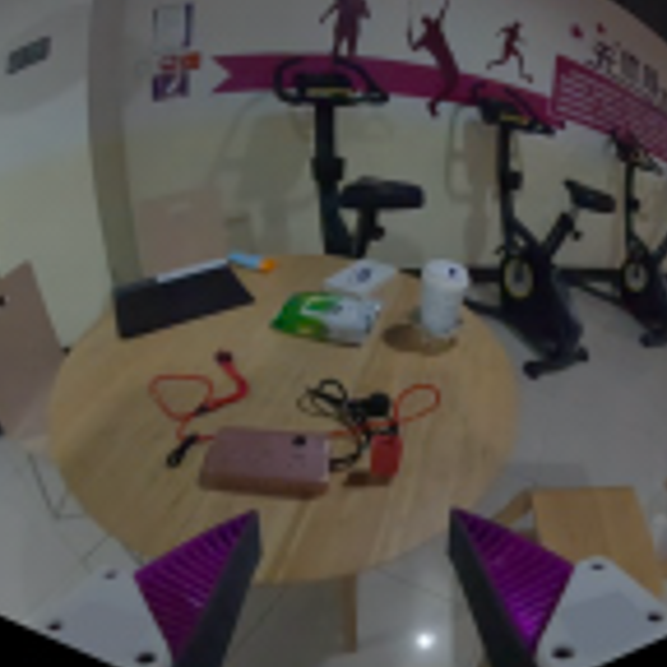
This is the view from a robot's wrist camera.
What's the depth of pixel column 252, row 363 in this frame, in cm? Tell me briefly.
Somewhere near 72 centimetres.

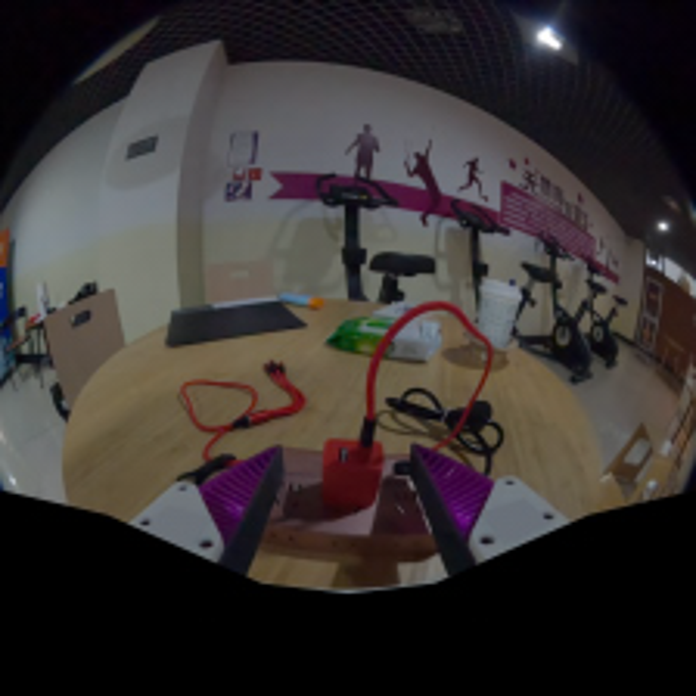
What's the depth of pixel column 231, row 309 in this frame, in cm? Tell me briefly.
Somewhere near 67 centimetres.

